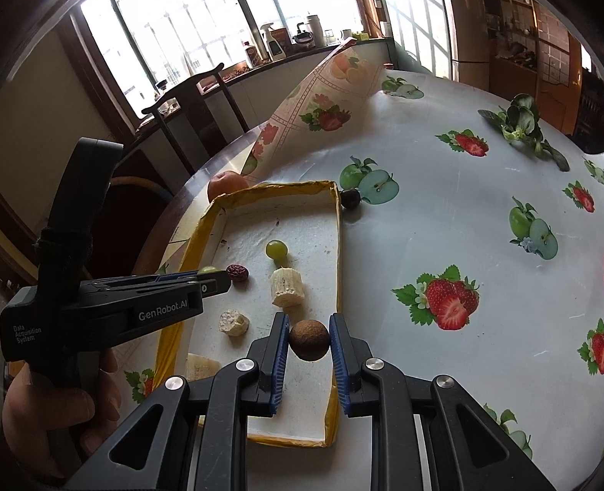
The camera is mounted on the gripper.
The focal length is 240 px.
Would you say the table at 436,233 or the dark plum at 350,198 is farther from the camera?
the dark plum
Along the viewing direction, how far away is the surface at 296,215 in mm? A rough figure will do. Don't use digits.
three hundred twenty-eight millimetres
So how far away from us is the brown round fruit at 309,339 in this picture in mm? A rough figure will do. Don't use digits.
one hundred four millimetres
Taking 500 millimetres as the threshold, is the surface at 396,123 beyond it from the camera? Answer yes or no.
no
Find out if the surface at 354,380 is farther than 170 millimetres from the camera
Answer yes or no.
no
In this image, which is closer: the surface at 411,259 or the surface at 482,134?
the surface at 411,259
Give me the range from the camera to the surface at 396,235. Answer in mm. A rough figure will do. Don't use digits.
two hundred sixty-eight millimetres
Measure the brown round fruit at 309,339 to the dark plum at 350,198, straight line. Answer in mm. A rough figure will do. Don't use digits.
two hundred twenty-nine millimetres
